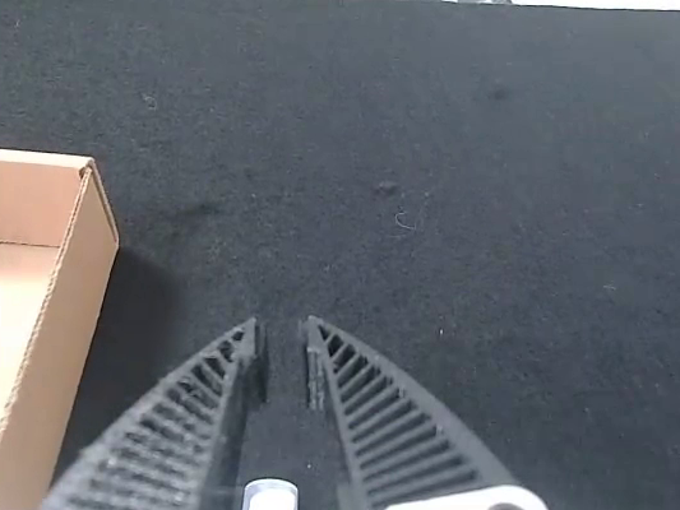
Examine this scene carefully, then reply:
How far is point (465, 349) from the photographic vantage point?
237 mm

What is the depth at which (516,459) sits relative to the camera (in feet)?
0.696

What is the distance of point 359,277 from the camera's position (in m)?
0.254

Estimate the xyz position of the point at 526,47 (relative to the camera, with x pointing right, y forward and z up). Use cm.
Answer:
(11.8, 37.4, 13.2)

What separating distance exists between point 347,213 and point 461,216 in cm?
5.5

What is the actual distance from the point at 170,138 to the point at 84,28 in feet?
0.369

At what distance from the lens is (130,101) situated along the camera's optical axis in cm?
30.9

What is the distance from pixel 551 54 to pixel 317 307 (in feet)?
0.804

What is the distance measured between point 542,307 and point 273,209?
0.129 meters

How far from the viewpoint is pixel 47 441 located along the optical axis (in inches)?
6.87

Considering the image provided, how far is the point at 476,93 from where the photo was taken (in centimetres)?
34.1

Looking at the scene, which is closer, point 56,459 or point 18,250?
point 56,459

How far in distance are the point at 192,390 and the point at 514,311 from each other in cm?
17.8

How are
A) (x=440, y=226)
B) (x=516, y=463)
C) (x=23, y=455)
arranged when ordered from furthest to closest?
(x=440, y=226) > (x=516, y=463) > (x=23, y=455)

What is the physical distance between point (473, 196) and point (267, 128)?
4.46 inches

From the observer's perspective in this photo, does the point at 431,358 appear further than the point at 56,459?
Yes

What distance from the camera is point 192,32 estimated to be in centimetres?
35.2

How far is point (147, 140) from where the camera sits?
292mm

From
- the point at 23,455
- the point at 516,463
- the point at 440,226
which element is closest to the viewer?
the point at 23,455

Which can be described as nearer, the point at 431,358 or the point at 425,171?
the point at 431,358

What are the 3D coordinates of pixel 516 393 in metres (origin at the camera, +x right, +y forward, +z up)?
(0.069, 0.228, -0.054)

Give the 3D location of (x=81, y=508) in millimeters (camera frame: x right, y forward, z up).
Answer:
(-37, 81, -36)

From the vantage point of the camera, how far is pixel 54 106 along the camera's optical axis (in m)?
0.301
